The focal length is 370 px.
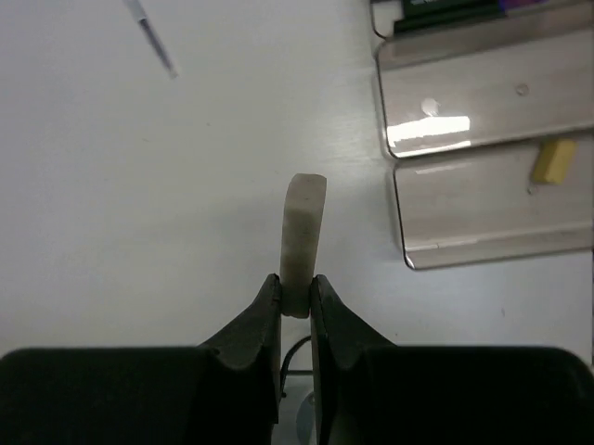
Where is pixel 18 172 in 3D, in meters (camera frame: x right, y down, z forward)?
(-0.290, -0.055, 0.366)

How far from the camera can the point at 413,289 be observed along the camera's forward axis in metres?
0.320

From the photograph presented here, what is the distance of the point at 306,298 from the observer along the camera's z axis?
5.24 inches

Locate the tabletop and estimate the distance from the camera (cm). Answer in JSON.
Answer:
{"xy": [139, 232], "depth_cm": 35.4}

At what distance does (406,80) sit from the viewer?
29.5 centimetres

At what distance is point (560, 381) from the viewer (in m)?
0.032

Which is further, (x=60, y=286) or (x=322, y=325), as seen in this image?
(x=60, y=286)

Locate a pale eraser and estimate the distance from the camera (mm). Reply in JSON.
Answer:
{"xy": [303, 232], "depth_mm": 115}

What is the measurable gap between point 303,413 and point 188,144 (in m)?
0.263

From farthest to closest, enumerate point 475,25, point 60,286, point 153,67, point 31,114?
point 60,286, point 31,114, point 153,67, point 475,25

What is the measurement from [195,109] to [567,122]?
307 mm

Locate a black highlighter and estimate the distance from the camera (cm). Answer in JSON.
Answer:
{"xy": [445, 14], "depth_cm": 26.9}

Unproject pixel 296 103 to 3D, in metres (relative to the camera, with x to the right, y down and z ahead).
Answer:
(-0.006, -0.106, 0.312)

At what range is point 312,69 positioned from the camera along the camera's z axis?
0.306 metres

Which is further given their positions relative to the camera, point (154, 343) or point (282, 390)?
point (154, 343)

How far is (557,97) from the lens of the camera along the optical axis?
0.917 ft

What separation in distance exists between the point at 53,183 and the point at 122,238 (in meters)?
0.091

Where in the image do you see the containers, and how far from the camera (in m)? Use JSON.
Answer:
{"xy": [464, 218], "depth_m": 0.304}

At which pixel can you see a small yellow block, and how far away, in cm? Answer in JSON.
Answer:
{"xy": [553, 159], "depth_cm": 26.7}

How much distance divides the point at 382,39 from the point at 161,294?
0.307m

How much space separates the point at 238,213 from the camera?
1.100 ft

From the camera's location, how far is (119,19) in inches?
12.81
